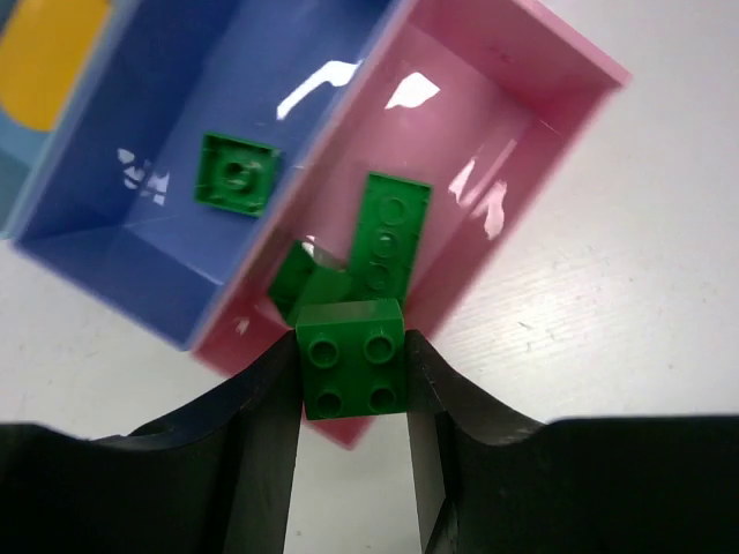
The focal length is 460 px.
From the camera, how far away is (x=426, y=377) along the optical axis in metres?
0.10

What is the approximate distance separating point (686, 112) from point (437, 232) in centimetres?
13.3

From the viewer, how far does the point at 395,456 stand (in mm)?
261

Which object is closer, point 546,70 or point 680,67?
point 546,70

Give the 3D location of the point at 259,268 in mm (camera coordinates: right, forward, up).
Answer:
(-48, 194, 5)

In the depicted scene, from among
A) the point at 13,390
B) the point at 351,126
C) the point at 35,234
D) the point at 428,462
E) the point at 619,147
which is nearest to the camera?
the point at 428,462

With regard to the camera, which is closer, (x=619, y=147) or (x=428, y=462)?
(x=428, y=462)

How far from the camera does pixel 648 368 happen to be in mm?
248

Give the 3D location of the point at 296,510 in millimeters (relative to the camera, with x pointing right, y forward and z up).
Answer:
(-45, 270, -137)

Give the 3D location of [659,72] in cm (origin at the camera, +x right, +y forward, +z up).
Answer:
(13.6, 21.3, 9.8)

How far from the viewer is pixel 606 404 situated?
25.3cm

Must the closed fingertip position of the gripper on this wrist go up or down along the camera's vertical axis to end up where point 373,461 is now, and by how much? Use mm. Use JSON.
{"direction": "down", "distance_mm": 85}

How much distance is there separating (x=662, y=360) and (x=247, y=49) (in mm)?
266

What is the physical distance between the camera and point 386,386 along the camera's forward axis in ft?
0.43

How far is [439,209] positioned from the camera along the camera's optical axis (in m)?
0.22

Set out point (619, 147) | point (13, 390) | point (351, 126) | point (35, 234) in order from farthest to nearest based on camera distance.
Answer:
point (13, 390)
point (619, 147)
point (351, 126)
point (35, 234)

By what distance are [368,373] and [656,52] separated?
0.20 metres

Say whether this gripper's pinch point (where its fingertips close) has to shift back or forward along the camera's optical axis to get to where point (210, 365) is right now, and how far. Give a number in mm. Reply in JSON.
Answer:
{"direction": "forward", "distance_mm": 21}

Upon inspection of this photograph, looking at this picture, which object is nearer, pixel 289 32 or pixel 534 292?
pixel 289 32

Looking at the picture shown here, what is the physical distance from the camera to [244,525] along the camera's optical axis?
0.08 metres

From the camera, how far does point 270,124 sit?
0.22 metres

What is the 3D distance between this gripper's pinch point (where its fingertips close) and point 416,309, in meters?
0.06

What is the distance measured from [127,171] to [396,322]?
5.86 inches

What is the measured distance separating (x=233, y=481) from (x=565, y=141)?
0.15 m

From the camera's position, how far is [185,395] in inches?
9.97

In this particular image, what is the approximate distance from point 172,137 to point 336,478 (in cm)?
20.4

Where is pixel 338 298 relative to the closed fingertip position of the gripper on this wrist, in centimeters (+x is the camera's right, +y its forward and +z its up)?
(-1.0, 5.8, 1.1)
